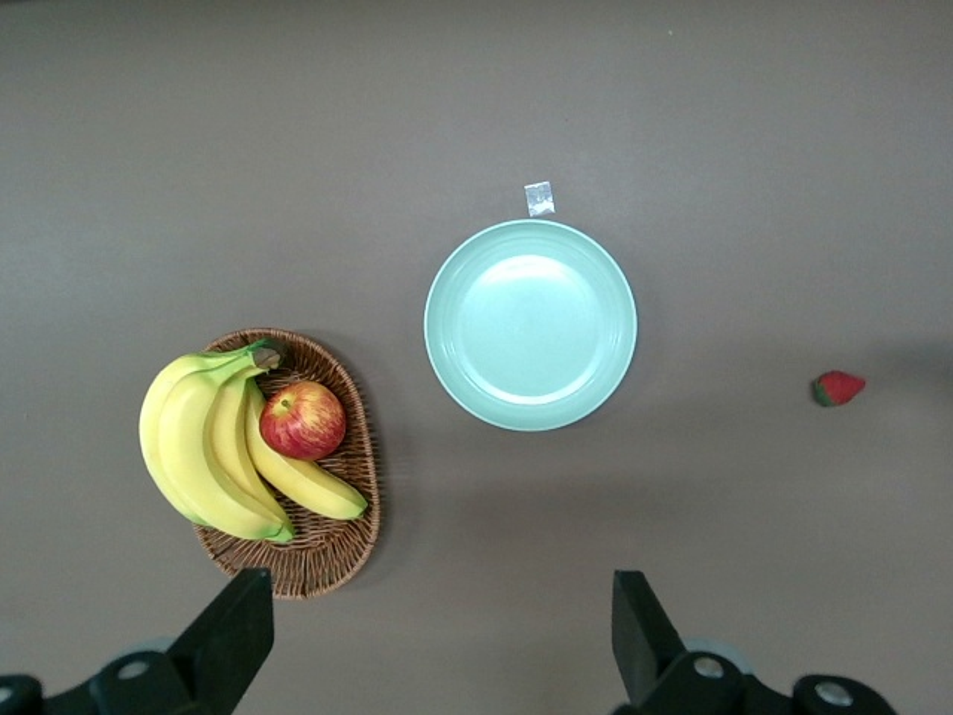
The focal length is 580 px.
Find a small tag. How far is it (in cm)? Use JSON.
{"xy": [539, 198], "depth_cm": 54.5}
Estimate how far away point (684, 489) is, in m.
0.56
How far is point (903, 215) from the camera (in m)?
0.51
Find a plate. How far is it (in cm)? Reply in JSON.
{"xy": [532, 326], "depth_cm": 55.5}
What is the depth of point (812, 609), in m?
0.56
